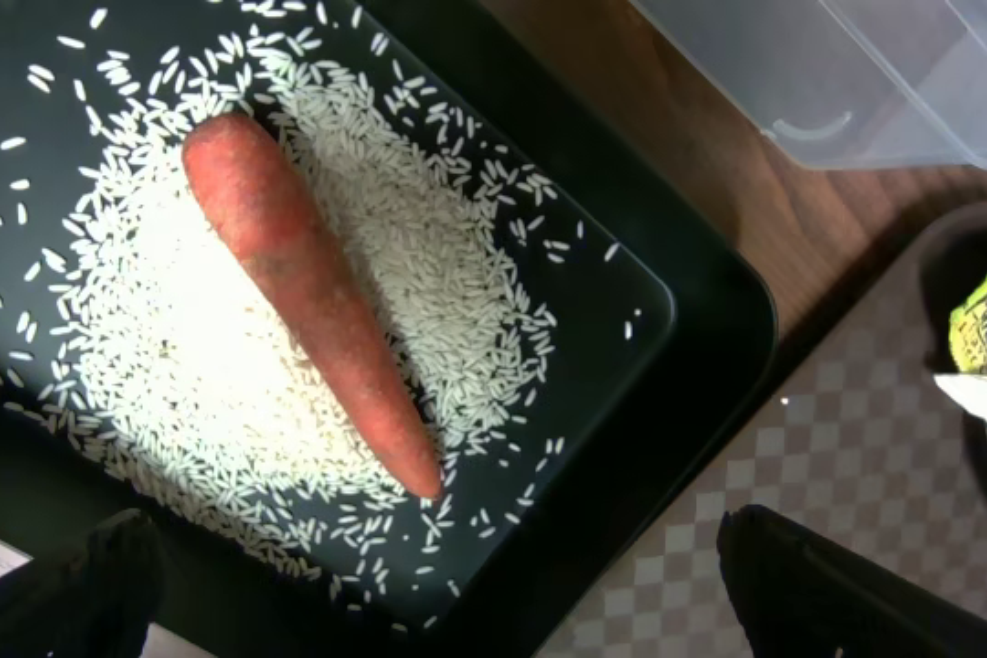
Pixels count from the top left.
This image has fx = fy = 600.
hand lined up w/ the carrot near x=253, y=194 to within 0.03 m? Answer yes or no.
No.
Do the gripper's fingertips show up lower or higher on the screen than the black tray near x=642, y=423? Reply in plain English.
The gripper's fingertips are lower in the shot.
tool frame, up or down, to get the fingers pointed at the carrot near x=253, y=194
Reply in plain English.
You'd move up.
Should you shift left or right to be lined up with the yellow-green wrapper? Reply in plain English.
Right!
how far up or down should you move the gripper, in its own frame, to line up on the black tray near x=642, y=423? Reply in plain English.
It's 0.050 m down in the gripper's frame.
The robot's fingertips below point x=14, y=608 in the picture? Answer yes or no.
No.
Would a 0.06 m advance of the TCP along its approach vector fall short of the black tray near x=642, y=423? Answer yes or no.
Yes.
